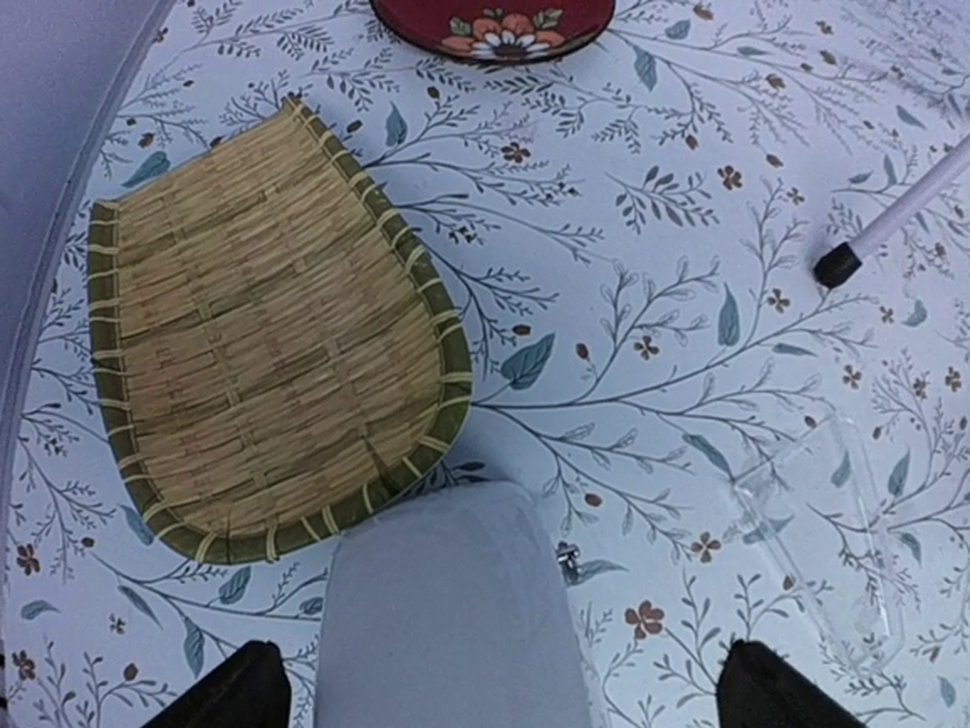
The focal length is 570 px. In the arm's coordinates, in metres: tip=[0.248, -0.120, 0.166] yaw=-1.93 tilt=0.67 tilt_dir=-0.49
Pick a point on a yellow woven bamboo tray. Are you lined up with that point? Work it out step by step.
Yellow woven bamboo tray: pixel (281, 358)
Where the gripper would land, going straight down: (469, 578)
Offset right in the image ≈ -0.090 m
Offset up in the image ≈ 0.101 m
Image right, in the arm's axes = (cos(yaw), sin(yaw)) = (cos(-1.93), sin(-1.93)) = (-0.352, -0.936)
Image up, in the arm's axes = (-sin(yaw), cos(yaw)) = (0.936, -0.352)
Move = offset right × image right + offset up × image up = -0.090 × (-0.352, -0.936) + 0.101 × (0.936, -0.352) = (0.126, 0.049) m
New position = tip + move = (0.248, -0.120) + (0.126, 0.049) = (0.374, -0.071) m
Distance to move = √(0.126² + 0.049²) = 0.135 m
Lined up (within 0.02 m)? 0.135 ≥ 0.02, so no
